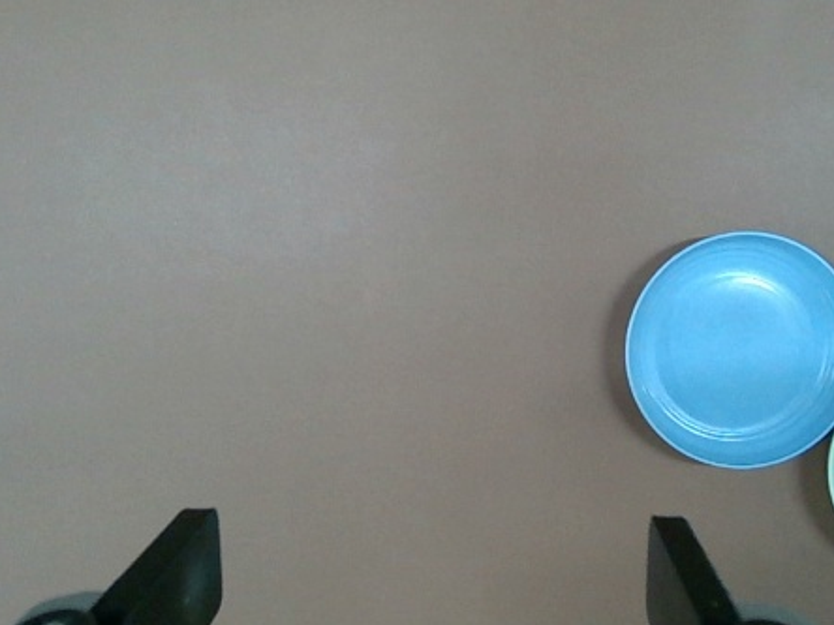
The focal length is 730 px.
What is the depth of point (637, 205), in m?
0.620
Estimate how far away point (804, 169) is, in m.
0.617
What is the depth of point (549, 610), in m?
0.640
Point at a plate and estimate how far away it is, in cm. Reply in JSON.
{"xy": [744, 335], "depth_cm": 61.8}
